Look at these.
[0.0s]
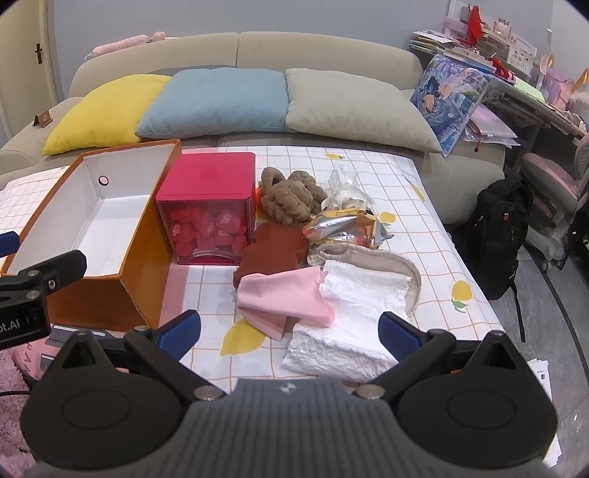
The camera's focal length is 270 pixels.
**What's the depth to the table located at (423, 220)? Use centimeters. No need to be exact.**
50cm.

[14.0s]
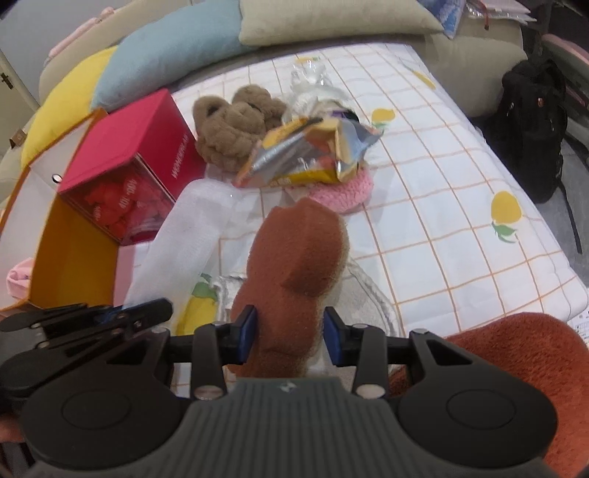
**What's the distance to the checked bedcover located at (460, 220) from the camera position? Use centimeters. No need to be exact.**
23cm.

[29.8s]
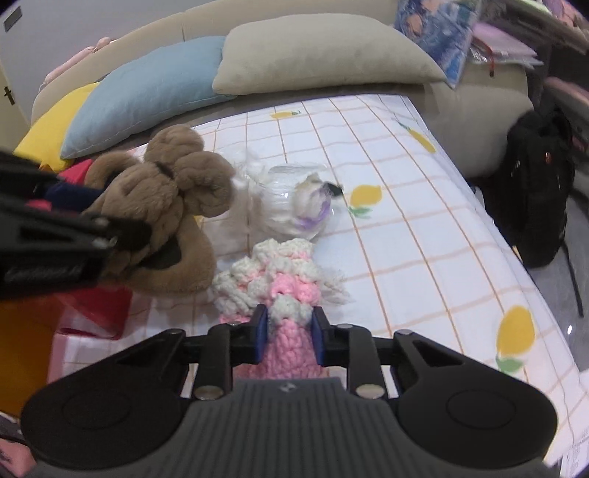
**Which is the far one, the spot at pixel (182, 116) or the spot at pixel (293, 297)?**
The spot at pixel (182, 116).

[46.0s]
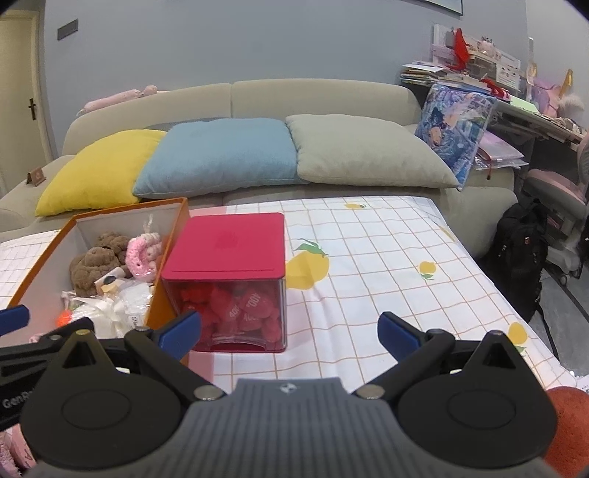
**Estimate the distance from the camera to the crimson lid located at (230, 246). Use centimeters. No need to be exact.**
28cm.

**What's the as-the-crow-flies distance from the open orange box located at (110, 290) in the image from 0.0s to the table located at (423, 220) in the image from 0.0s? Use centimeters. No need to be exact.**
52cm.

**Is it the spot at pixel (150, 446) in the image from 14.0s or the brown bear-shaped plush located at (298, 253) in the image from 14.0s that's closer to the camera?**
The spot at pixel (150, 446) in the image from 14.0s.

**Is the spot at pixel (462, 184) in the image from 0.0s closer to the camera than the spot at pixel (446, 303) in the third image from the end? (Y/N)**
N.

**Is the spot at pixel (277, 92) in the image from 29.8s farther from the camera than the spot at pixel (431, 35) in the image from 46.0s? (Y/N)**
N.

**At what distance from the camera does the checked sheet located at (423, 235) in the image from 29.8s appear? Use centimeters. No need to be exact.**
23cm.

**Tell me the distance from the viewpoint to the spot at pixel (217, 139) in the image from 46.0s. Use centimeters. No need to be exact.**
70cm.

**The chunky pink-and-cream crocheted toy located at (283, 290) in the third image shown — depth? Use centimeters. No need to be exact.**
14cm.

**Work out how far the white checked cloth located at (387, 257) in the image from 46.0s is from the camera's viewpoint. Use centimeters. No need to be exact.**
45cm.

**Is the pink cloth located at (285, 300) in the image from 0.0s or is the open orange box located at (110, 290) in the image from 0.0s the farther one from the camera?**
The pink cloth.

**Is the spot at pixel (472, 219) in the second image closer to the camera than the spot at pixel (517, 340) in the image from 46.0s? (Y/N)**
Y.

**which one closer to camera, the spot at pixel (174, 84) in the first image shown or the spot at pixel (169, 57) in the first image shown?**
The spot at pixel (174, 84) in the first image shown.

